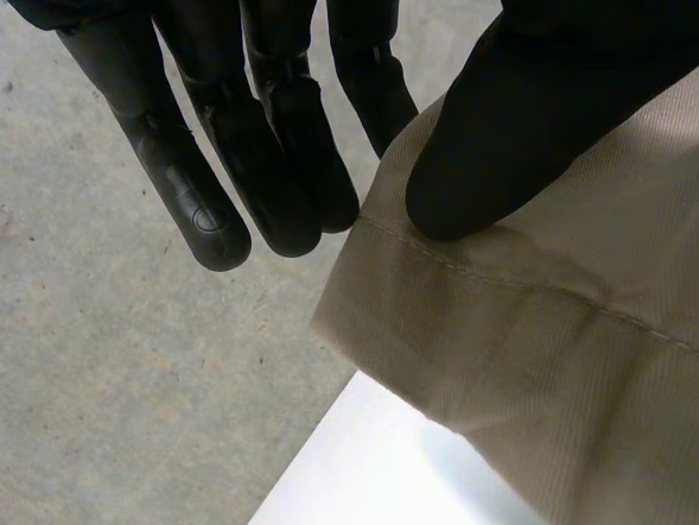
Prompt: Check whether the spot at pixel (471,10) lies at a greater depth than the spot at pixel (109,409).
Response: yep

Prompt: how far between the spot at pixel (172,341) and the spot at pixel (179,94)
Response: 0.275 meters

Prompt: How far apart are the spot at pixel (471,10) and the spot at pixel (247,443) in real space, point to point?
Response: 0.601 meters

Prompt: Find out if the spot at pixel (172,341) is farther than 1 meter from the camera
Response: nope

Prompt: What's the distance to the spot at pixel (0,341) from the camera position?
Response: 0.474 meters

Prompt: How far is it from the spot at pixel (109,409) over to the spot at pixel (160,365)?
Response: 0.069 meters

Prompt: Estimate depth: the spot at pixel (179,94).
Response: 0.514 meters

